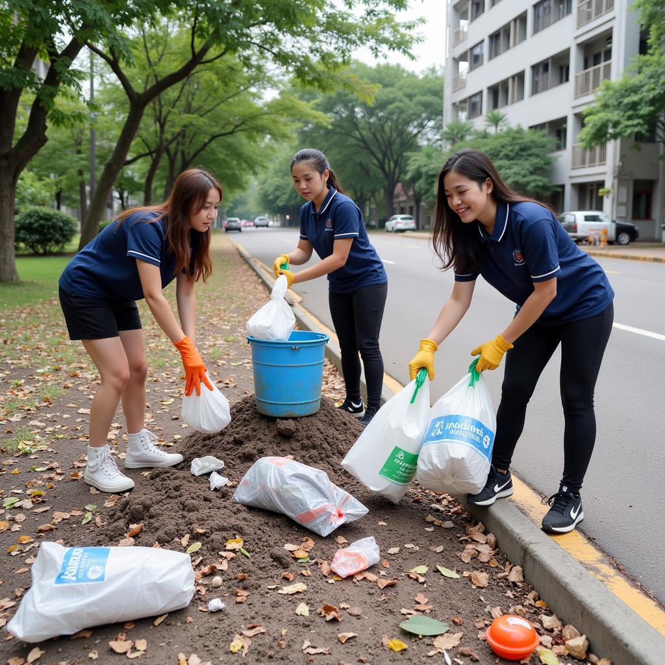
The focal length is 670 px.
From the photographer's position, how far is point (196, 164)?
1207 inches

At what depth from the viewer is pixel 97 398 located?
11.7ft

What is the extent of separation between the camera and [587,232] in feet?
88.0

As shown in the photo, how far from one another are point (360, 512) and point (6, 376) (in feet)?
14.8

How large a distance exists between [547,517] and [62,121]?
39.1 ft

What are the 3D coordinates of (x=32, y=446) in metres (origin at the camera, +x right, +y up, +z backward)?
(-1.97, -0.75, -4.38)

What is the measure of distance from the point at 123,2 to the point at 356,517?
32.9 feet

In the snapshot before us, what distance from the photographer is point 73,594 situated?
7.57 ft

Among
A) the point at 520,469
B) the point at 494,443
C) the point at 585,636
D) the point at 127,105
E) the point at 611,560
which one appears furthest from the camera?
the point at 127,105

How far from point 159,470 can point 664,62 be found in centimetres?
2451

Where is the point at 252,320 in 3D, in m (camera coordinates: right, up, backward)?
(-0.48, 0.07, -3.97)

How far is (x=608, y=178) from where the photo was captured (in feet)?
97.4

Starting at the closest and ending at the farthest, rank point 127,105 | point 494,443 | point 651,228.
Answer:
1. point 494,443
2. point 127,105
3. point 651,228

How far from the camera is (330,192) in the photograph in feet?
14.1

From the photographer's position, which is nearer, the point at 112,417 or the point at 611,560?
the point at 611,560

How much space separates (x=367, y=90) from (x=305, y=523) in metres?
15.4

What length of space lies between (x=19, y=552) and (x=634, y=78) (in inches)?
1023

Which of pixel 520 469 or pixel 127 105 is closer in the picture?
pixel 520 469

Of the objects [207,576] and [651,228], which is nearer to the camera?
[207,576]

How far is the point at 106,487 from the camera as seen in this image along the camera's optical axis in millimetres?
3627

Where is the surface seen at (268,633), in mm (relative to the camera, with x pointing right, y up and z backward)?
(-226, -1064, -2355)

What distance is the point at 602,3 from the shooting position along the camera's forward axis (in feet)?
98.3

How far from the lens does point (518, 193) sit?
3033 millimetres
